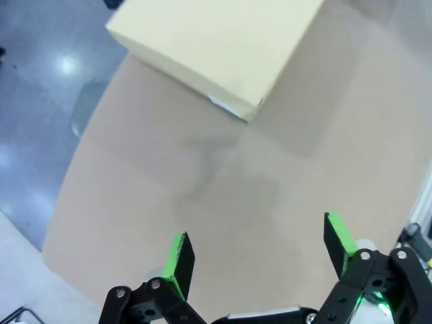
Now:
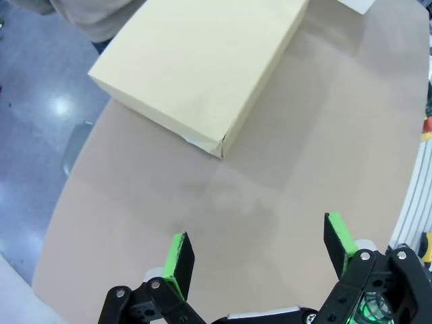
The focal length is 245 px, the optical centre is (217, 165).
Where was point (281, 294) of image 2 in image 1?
[299, 265]
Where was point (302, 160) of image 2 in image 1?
[330, 128]
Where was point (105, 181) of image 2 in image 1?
[121, 143]
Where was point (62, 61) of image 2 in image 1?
[69, 19]
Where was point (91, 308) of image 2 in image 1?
[104, 277]
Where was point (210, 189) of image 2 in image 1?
[234, 153]
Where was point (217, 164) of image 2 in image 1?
[244, 126]
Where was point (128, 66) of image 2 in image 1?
[152, 19]
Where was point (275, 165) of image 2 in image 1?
[303, 132]
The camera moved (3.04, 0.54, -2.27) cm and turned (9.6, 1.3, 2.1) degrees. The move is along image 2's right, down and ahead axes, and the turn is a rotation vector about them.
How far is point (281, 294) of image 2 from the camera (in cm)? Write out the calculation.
Same point in image 1: (299, 265)
Lens distortion: too large to triangulate
Estimated depth ≈ 37.1 cm
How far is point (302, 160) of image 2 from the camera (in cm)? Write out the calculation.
Same point in image 1: (330, 128)
Lens distortion: too large to triangulate
Estimated depth ≈ 40.0 cm
